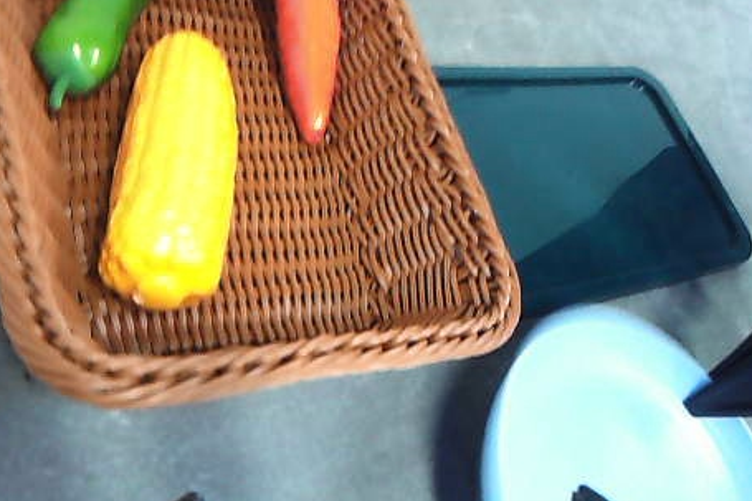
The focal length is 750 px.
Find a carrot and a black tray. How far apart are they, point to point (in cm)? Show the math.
Carrot: pixel (308, 17), depth ≈ 37.0 cm
Black tray: pixel (577, 164), depth ≈ 48.2 cm
Gap in the image plane ≈ 16.7 cm
Depth gap = 48.2 − 37.0 = 11.2 cm
Straight-line distance = √(gap in the image plane² + depth gap²) = √(16.7² + 11.2²) = 20.1 cm
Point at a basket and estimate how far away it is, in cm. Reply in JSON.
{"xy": [428, 248], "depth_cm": 34.2}
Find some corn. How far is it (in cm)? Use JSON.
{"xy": [172, 164], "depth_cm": 28.2}
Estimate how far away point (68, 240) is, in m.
0.295
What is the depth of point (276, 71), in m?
0.392
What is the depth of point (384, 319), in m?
0.346
